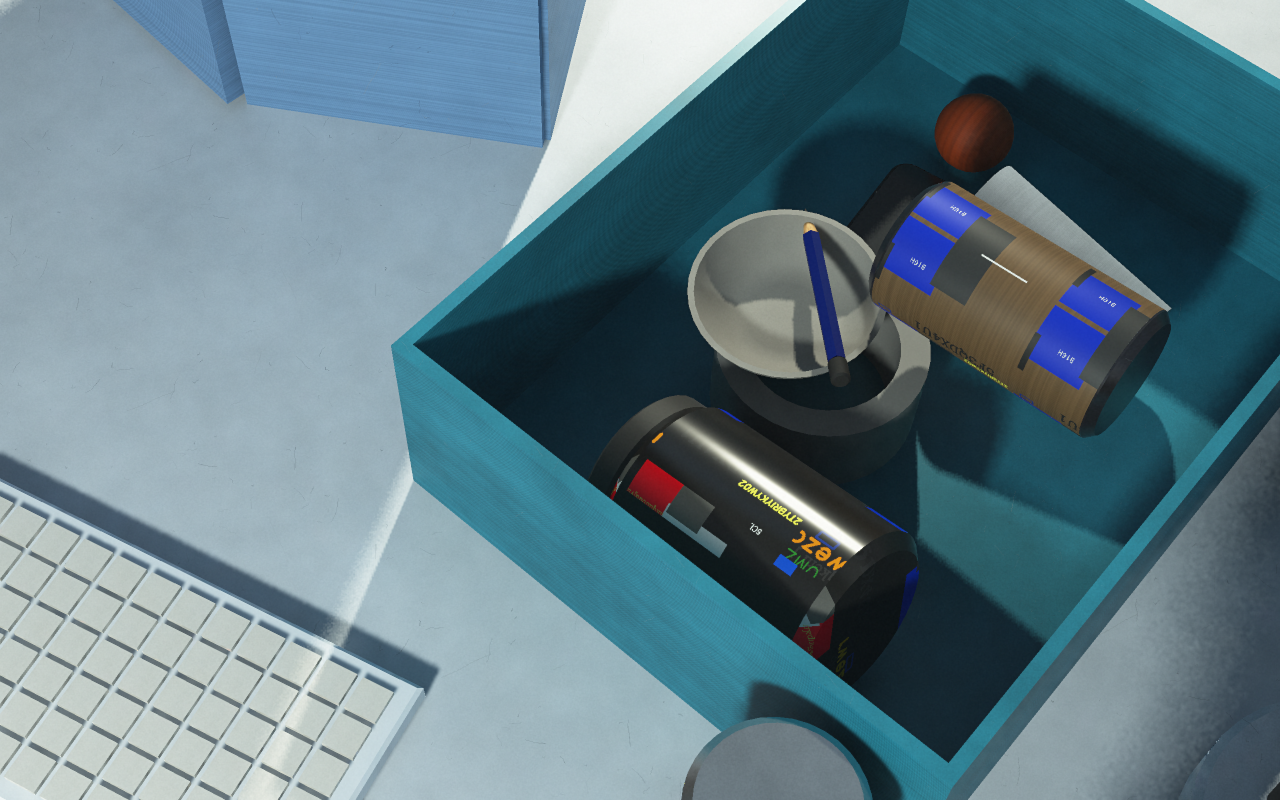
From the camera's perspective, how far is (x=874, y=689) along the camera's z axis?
0.812 m

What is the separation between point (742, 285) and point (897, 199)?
0.137 m

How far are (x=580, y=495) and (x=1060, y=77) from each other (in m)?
0.400

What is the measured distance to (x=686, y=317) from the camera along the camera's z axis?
3.016 ft

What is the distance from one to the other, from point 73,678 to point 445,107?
365 millimetres

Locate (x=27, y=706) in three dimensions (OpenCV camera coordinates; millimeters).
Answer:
(-272, 136, 782)

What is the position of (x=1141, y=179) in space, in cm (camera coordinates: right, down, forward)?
(27.4, -12.1, 96.3)

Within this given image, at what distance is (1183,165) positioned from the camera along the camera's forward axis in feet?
3.065

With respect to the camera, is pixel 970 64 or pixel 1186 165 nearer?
pixel 1186 165

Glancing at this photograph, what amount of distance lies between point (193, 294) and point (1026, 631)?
1.498 feet

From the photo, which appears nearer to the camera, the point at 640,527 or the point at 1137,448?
the point at 640,527

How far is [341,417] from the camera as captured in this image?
0.885m

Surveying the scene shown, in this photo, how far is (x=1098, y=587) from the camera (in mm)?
713

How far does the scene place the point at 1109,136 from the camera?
0.958 metres

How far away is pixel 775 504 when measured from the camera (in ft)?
2.451

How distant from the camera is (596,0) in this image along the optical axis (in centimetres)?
104.1

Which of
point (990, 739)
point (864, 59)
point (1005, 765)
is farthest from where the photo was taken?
point (864, 59)

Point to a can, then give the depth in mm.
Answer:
(1018,308), 761 mm

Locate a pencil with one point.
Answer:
[825, 307]
